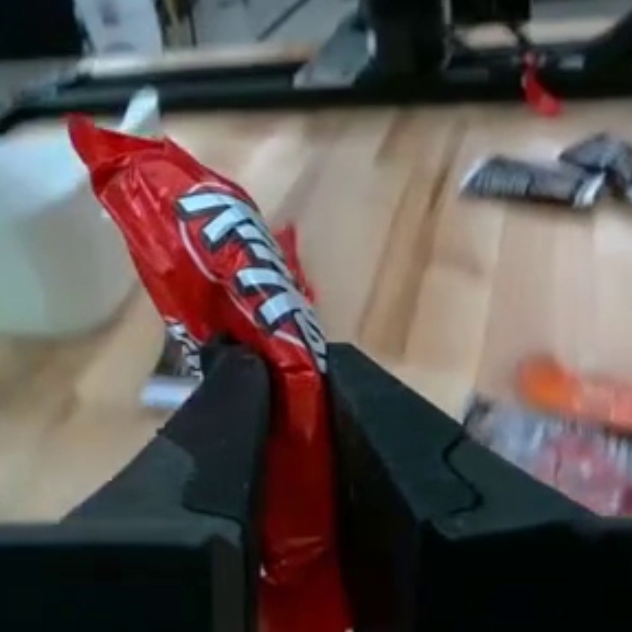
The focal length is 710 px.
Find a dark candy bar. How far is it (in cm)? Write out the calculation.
Location: (508, 178)
Endpoints: (467, 173), (600, 190)
Span in pixels = √((600 − 467)² + (190 − 173)²) = 134 px
Real span ≈ 7.0 cm
Distance = focal length × real span ÷ span in pixels = 710 × 7.0 ÷ 134 = 37.1 cm
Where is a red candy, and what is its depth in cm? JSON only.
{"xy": [220, 268], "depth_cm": 10.7}
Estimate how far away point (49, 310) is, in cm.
35.6
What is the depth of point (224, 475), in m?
0.066
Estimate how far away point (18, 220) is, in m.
0.323
